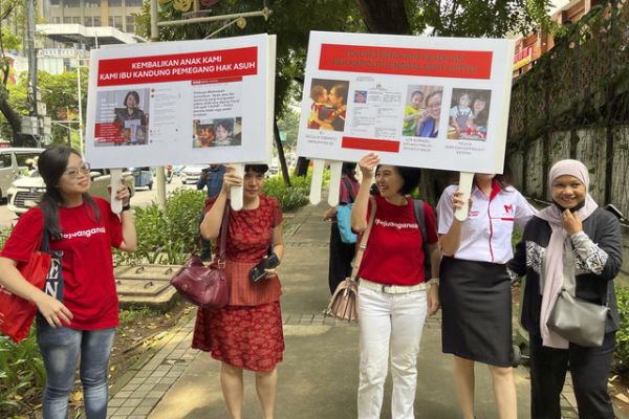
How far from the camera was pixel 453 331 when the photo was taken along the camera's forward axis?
319 cm

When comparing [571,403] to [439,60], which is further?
[571,403]

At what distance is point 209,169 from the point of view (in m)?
8.40

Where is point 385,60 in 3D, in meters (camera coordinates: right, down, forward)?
(0.36, -0.76, 2.69)

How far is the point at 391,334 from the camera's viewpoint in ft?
11.0

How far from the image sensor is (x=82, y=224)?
2688 mm

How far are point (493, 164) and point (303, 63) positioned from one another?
64.7ft

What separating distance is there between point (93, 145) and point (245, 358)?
4.84 feet

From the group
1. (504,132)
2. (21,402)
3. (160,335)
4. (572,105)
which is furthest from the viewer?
(572,105)

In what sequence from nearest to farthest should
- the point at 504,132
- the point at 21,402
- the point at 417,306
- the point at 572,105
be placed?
the point at 504,132 → the point at 417,306 → the point at 21,402 → the point at 572,105

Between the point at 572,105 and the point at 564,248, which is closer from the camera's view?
the point at 564,248

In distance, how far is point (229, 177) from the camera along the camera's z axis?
9.16 ft

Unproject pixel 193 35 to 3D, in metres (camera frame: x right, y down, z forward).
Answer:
(-3.05, -4.39, 13.27)

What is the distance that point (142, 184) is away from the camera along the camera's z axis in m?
28.1

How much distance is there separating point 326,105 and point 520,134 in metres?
7.24

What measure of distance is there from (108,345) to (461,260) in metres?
2.04

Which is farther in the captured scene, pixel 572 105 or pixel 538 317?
pixel 572 105

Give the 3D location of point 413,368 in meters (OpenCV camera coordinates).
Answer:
(0.59, 0.94, 3.12)

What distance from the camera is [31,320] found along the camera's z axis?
2.55 meters

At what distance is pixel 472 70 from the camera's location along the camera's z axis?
104 inches

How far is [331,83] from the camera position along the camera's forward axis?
2748 millimetres

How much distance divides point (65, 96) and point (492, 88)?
5418cm

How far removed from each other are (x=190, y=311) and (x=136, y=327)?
699mm
